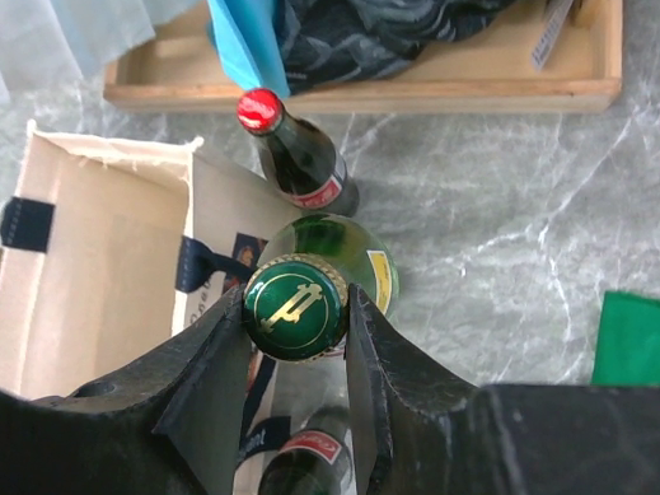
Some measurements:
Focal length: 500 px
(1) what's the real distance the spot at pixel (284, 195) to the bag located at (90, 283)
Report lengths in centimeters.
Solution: Approximately 18.9 centimetres.
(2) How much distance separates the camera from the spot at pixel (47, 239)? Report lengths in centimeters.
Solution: Approximately 38.4 centimetres.
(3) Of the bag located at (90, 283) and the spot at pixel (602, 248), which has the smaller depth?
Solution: The bag located at (90, 283).
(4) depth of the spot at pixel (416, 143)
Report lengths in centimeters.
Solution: Approximately 56.7 centimetres.
